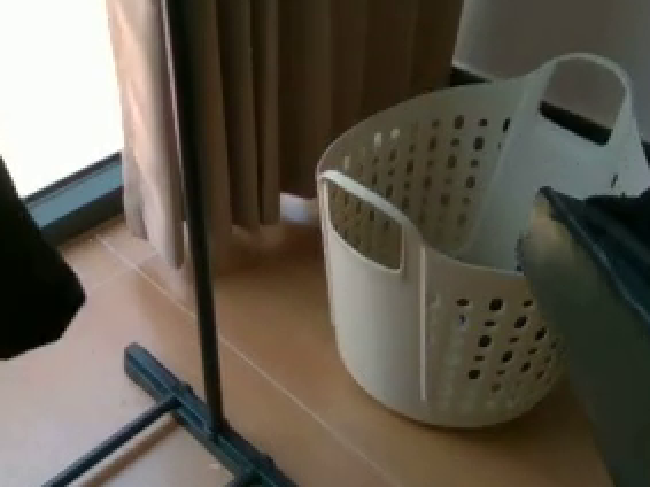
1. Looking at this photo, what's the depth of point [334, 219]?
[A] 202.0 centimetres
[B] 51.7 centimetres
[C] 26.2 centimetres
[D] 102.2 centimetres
D
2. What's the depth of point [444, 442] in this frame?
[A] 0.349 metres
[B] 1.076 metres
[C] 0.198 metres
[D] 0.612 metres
B
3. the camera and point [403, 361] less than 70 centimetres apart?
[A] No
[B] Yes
A
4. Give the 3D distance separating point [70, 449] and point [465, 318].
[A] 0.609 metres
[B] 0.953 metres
A
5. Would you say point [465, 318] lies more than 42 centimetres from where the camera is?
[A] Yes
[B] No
A
